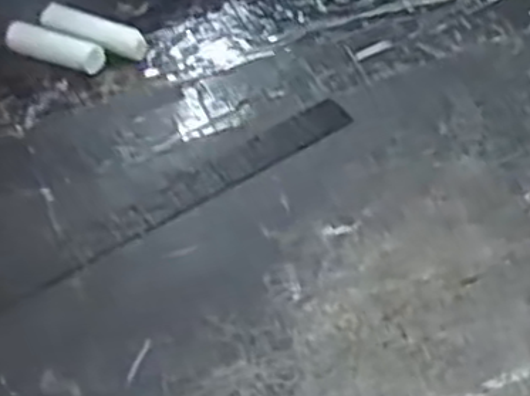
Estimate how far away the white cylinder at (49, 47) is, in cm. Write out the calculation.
Endpoints: (5, 32), (105, 63)
Real size: about 4.2 cm
Size in pixels = sqrt((105 - 5)^2 + (63 - 32)^2) = 105 px
Focal length: about 940 px
Depth = focal length * real size / size in pixels = 940 * 4.2 / 105 = 37.6 cm
